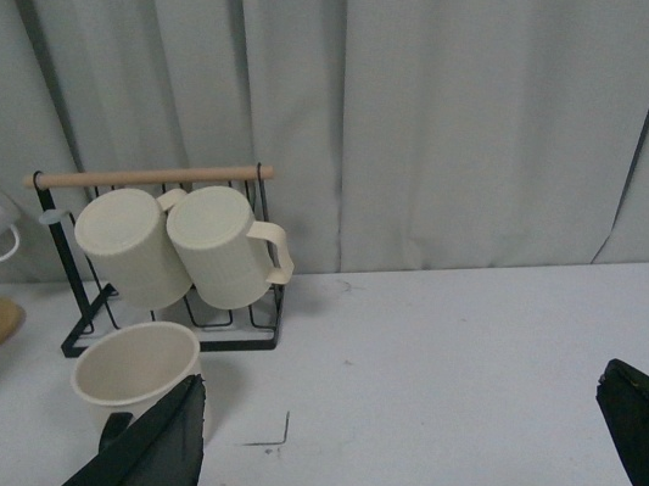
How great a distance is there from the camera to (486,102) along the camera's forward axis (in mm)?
502

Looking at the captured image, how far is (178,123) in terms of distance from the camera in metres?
0.525

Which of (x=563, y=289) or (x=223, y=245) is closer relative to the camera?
(x=223, y=245)

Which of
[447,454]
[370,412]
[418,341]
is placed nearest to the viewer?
[447,454]

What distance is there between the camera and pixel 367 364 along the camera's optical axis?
480mm

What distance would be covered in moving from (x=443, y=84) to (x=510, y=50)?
0.229 feet

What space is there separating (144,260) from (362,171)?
9.80 inches

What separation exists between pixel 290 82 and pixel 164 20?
0.125m

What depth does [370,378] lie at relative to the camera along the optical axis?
0.463 metres

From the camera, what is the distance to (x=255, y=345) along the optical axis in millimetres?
507

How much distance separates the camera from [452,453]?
0.380m

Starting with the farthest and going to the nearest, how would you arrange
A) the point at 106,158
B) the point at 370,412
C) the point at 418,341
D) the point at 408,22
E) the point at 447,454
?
the point at 106,158, the point at 418,341, the point at 408,22, the point at 370,412, the point at 447,454

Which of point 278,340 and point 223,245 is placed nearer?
point 223,245

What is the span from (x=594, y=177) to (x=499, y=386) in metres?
0.270

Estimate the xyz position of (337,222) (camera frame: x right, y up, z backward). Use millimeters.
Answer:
(17, 25, -588)

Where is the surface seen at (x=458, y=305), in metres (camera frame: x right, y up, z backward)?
(0.158, -0.074, -0.565)

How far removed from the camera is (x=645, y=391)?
7.9 centimetres

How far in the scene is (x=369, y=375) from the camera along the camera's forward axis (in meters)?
0.467

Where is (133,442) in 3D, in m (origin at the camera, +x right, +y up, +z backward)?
(-0.032, -0.033, -0.080)

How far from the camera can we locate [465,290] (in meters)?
0.591

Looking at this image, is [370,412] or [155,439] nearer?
[155,439]

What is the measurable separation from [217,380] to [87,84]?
331mm

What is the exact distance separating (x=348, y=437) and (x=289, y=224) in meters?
0.272
